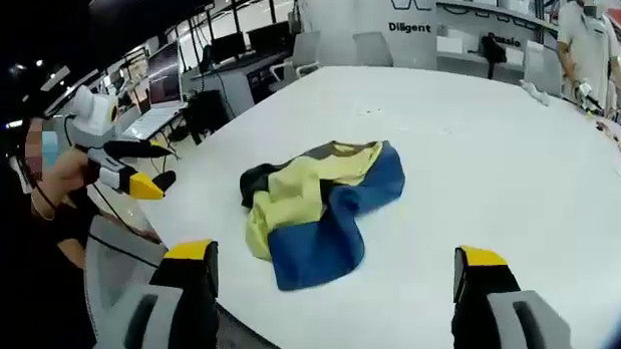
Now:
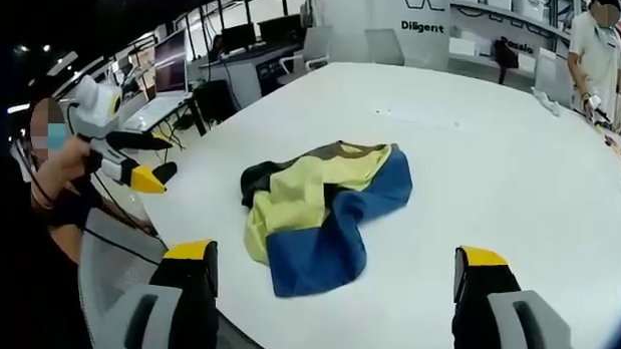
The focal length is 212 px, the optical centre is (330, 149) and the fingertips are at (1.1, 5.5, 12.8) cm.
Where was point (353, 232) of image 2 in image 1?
[350, 224]
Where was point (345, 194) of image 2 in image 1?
[341, 188]
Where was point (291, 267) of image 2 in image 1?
[293, 260]
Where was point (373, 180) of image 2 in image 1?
[367, 174]
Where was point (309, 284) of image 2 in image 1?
[310, 276]
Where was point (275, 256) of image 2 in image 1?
[277, 251]
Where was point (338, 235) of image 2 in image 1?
[336, 227]
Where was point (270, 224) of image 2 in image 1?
[270, 221]
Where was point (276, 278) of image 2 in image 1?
[278, 272]
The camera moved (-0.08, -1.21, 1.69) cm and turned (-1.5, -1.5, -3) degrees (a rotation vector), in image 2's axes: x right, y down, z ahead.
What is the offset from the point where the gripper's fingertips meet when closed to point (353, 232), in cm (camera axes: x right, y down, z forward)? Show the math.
Same point in image 1: (350, 224)
Lens distortion: too large to triangulate
Depth ≈ 26.4 cm
Right of the camera ≈ 3.0 cm
Down from the camera ≈ 10.9 cm
Offset = (right, down, depth) - fingertips = (3.0, 10.9, 26.4) - (1.1, 5.5, 12.8) = (1.9, 5.4, 13.6) cm
Would the fingertips close on that exact spot? no
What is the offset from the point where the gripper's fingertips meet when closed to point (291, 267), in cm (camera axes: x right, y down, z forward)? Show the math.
Same point in image 1: (293, 260)
Lens distortion: too large to triangulate
Depth ≈ 23.4 cm
Right of the camera ≈ -5.0 cm
Down from the camera ≈ 14.8 cm
Offset = (right, down, depth) - fingertips = (-5.0, 14.8, 23.4) - (1.1, 5.5, 12.8) = (-6.1, 9.3, 10.6) cm
Would the fingertips close on that exact spot? no
